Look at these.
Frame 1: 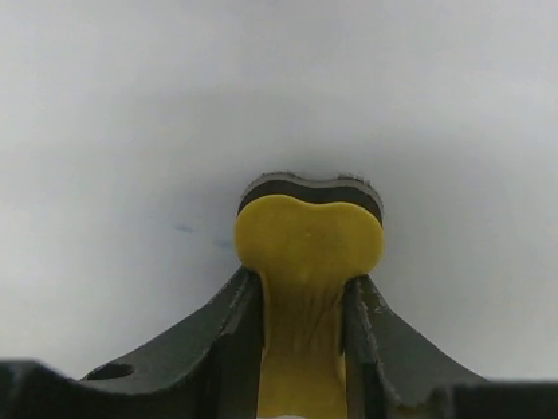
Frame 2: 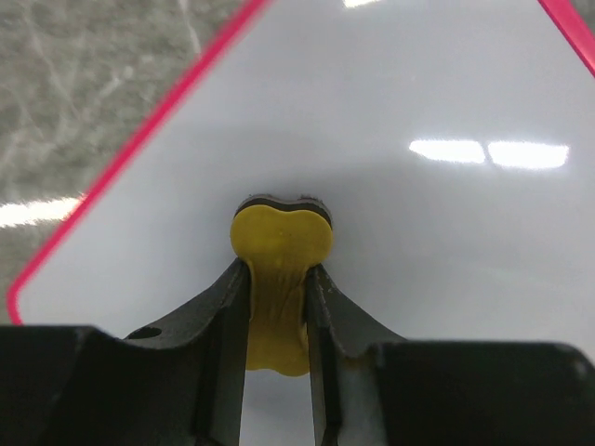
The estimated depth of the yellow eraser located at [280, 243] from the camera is 0.130 m.
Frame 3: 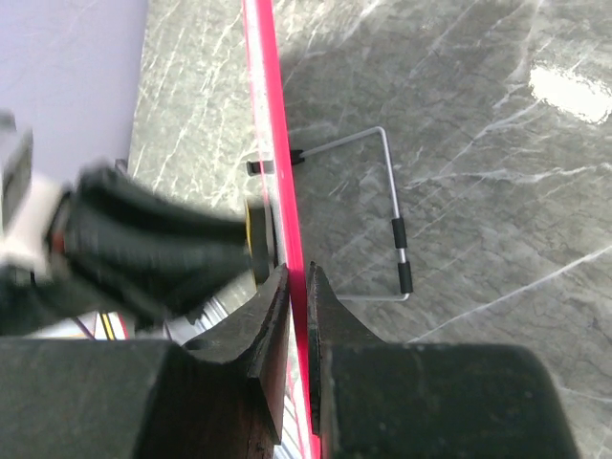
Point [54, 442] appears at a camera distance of 0.029 m.
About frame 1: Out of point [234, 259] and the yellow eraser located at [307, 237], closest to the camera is the yellow eraser located at [307, 237].
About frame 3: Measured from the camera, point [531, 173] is 0.249 m away.
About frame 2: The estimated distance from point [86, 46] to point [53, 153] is 0.069 m.
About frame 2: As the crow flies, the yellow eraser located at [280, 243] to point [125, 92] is 0.167 m.
